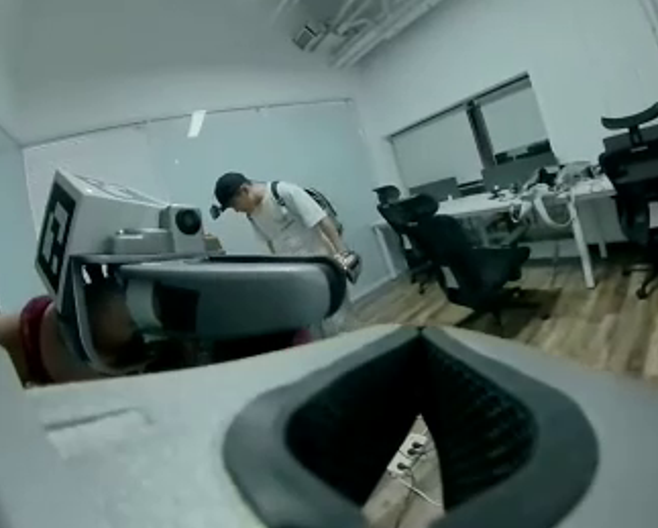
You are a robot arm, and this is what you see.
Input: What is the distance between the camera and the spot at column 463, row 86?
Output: 265.1 centimetres
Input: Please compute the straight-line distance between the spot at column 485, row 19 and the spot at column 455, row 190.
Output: 195.5 centimetres
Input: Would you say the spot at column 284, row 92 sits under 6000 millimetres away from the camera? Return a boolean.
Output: True
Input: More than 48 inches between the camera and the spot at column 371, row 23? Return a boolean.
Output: True
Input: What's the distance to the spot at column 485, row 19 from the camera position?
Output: 207.6 centimetres
